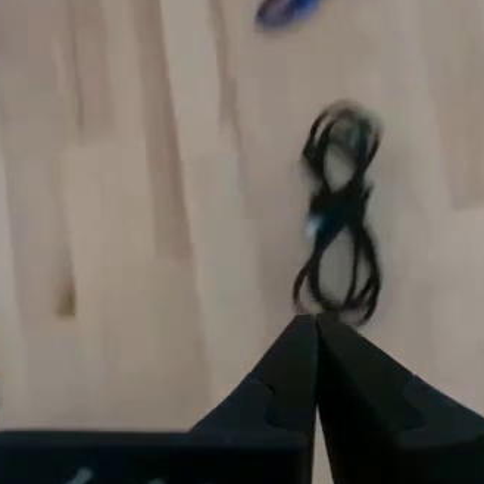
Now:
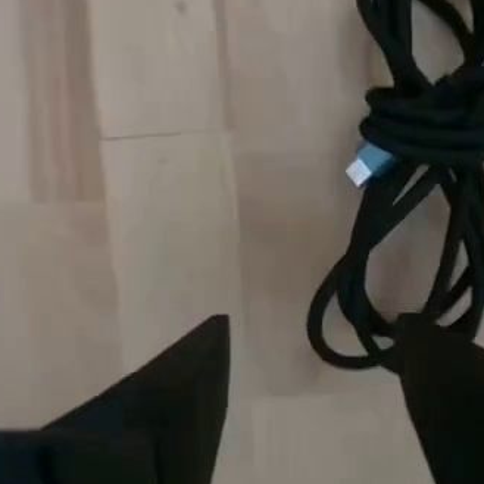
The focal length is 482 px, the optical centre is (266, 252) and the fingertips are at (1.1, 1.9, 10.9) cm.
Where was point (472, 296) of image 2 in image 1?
[370, 285]
